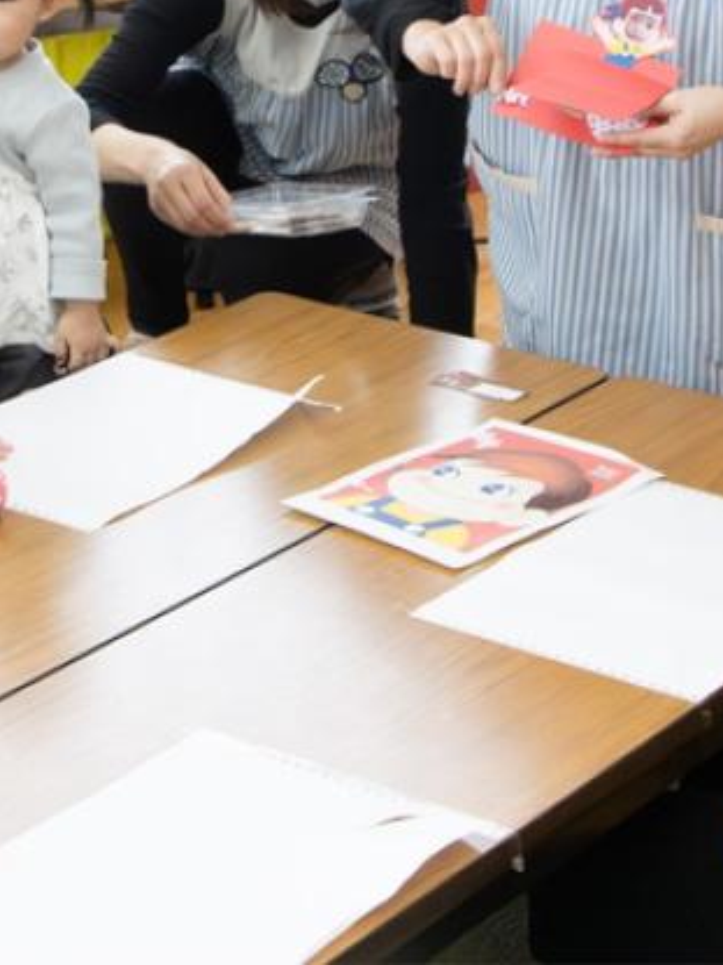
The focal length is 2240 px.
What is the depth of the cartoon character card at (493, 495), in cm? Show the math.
Opposite edges: (286, 505), (656, 475)
Physical span ≈ 32.0 cm
Span in pixels = √((656 - 286)² + (505 - 475)²) = 371 px
Depth = focal length × physical span / span in pixels = 2240 × 32.0 / 371 = 193.2 cm
